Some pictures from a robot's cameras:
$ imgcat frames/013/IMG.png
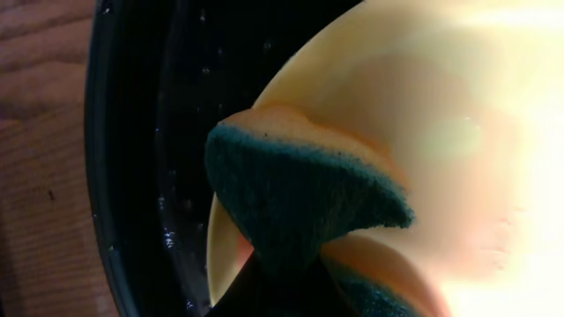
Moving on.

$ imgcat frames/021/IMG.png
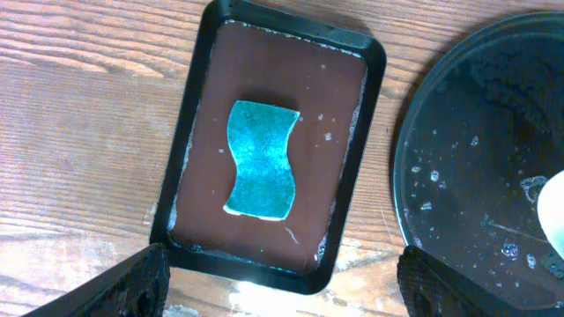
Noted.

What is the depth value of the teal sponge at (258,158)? 11.5 inches
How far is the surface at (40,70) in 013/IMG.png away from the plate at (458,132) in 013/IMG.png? 6.5 inches
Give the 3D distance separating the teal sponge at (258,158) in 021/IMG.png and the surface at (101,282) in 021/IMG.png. 9.0 inches
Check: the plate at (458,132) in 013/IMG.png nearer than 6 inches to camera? Yes
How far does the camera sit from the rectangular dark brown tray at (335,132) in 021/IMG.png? 12.7 inches
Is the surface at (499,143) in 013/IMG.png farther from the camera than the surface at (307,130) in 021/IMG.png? No
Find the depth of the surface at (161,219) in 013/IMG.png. 4.4 inches
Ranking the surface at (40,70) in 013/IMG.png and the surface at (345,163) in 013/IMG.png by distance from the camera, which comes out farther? The surface at (40,70) in 013/IMG.png
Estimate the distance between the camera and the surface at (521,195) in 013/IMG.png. 3.6 inches
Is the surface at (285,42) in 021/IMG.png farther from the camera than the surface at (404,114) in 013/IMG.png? Yes
